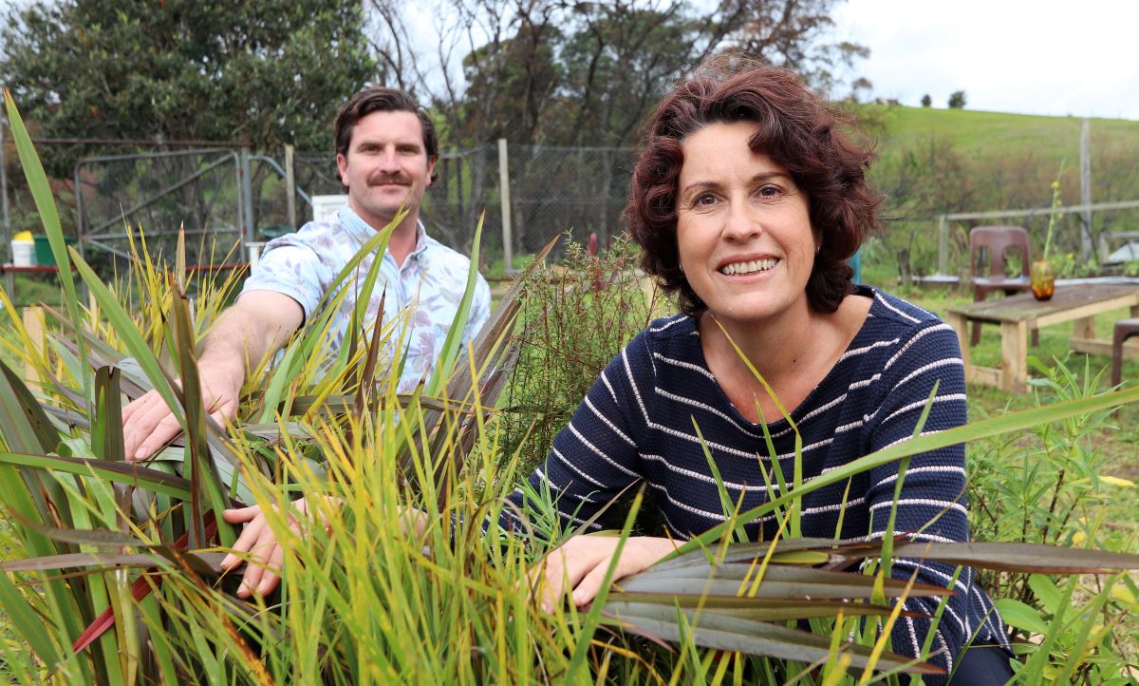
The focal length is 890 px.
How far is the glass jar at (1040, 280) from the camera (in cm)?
622.3
